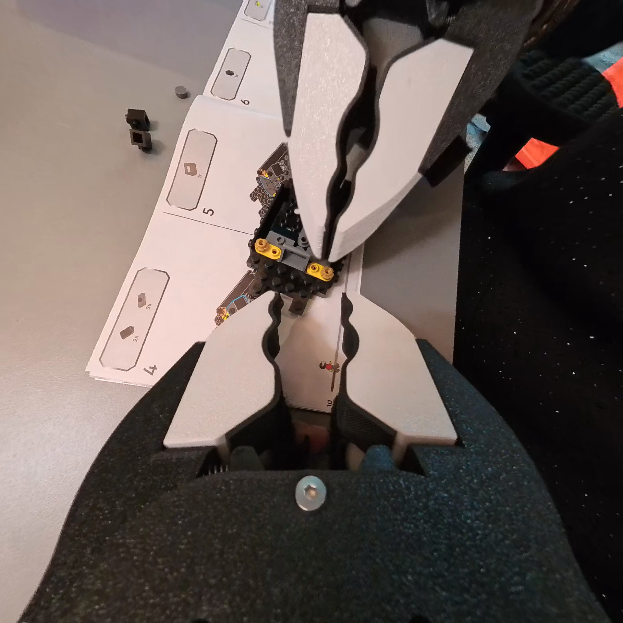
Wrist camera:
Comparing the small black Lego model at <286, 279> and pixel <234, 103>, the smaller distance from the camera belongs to the small black Lego model at <286, 279>.
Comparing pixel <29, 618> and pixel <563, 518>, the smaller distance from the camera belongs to pixel <29, 618>.
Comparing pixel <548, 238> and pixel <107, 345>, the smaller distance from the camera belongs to pixel <107, 345>.
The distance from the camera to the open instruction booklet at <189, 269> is 14.7 cm.
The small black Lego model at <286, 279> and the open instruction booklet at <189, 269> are 5.5 cm apart.
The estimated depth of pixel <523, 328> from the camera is 15.7 cm.
